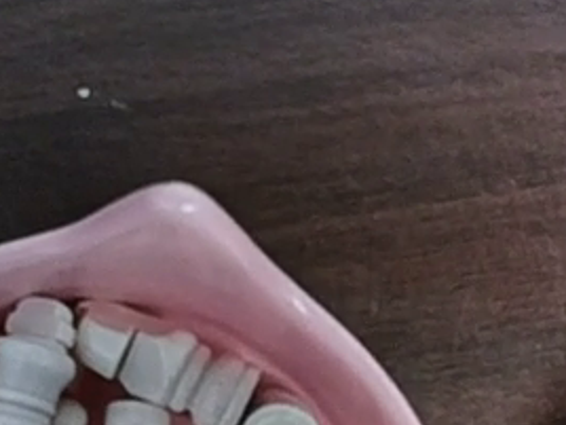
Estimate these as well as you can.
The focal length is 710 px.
How far is the surface at <522, 30> from where the picture was taken?
0.190 m.
Which of the surface at <157, 267> and the surface at <330, 269> is the camera farther from?
The surface at <330, 269>.
Please report the distance between the lens and the surface at <3, 409>.
0.117 m.
Depth comparison between the surface at <134, 343> and the surface at <172, 246>: which is farther?
The surface at <134, 343>.
Let me know the depth of the surface at <5, 387>.
0.119 m.
Measure the surface at <522, 30> to the surface at <3, 409>, straight line.
0.164 m.
